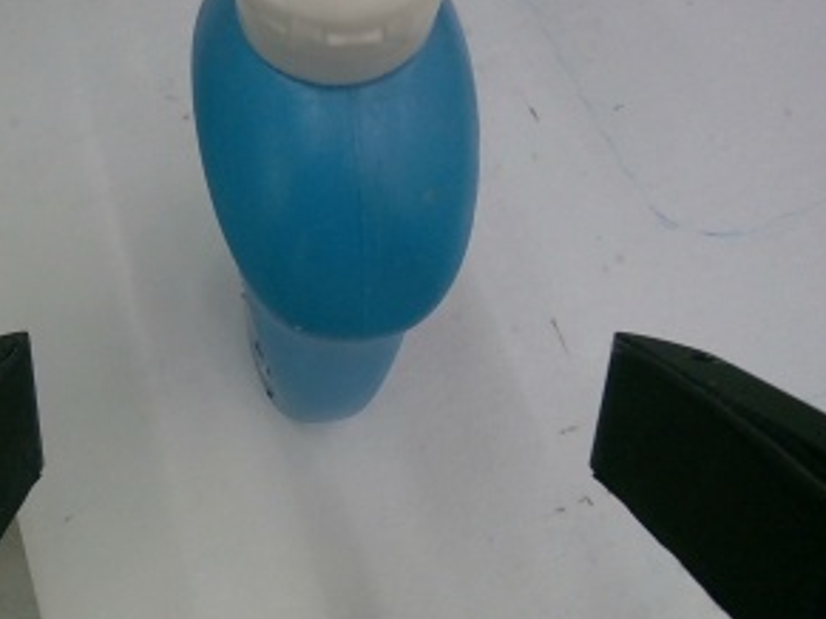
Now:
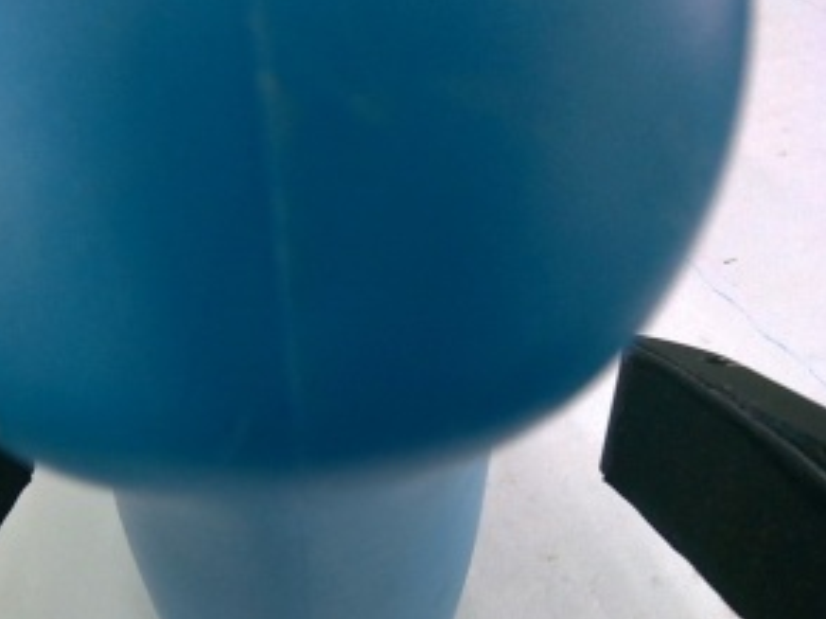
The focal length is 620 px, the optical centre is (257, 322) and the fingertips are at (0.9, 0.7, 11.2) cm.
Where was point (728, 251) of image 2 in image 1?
[621, 98]
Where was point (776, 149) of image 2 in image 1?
out of view
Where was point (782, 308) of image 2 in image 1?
[641, 145]
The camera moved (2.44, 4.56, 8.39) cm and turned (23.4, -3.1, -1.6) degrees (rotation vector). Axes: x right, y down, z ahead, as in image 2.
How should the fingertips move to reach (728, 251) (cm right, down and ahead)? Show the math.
In image 1: (621, 98)
Lens distortion: small
With the camera's turn undone = (621, 98) rotated by (-23.4, 3.1, 1.6) degrees = (648, 368)
Parallax in y = 368 - 251 = 117 px
Pixels from centre = 368 - 322 = 46 px
Depth = (focal length * move down - pixels from centre * move ahead) / parallax = (620 * 4.56 - 46 * 8.39) / 117 = (2827.2 - 385.94) / 117 = 2441.26 / 117 = 20.9 cm
Right of the camera ≈ 16.1 cm
Down from the camera ≈ -2.4 cm
Offset = (right, down, depth) - fingertips = (16.1, -2.4, 20.9) - (0.9, 0.7, 11.2) = (15.2, -3.1, 9.7) cm
Between the fingers? no
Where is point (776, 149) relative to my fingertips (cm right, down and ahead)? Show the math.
In image 1: out of view, so can't triangulate
Depth ≈ 24.6 cm
Right of the camera ≈ 20.9 cm
Down from the camera ≈ -7.0 cm
Offset = (right, down, depth) - fingertips = (20.9, -7.0, 24.6) - (0.9, 0.7, 11.2) = (20.0, -7.7, 13.4) cm
Between the fingers? no
